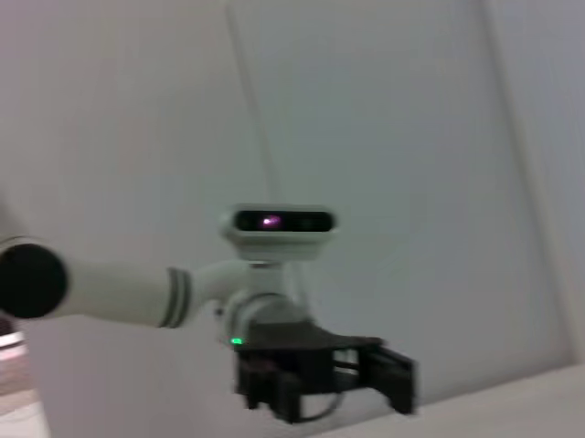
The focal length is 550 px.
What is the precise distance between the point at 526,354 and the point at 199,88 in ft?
1.914

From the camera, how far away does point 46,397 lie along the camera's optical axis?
0.737 metres

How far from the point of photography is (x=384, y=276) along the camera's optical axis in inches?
30.53

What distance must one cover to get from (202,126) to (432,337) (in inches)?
17.03

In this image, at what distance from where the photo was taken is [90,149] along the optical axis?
2.306 ft

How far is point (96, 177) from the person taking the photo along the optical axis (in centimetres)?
70.5

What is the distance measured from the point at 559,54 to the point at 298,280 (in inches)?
17.32

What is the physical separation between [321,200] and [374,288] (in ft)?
0.478

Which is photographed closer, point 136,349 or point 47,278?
point 47,278

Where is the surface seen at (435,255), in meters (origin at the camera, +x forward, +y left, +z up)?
(0.784, -0.193, -0.050)

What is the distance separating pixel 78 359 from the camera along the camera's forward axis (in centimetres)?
73.5

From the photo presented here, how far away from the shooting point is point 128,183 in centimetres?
71.3

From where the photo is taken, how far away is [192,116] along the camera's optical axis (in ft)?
2.380

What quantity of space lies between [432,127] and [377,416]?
0.411 meters

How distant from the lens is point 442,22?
789 millimetres

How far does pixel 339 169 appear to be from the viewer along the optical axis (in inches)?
30.00

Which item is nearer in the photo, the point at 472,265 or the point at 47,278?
the point at 47,278

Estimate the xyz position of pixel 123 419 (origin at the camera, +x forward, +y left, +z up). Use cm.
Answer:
(74.5, 23.3, -26.6)

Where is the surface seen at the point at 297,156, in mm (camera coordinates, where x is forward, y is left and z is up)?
(753, 2, 87)

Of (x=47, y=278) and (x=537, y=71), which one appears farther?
(x=537, y=71)

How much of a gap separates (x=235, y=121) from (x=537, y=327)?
0.513 meters
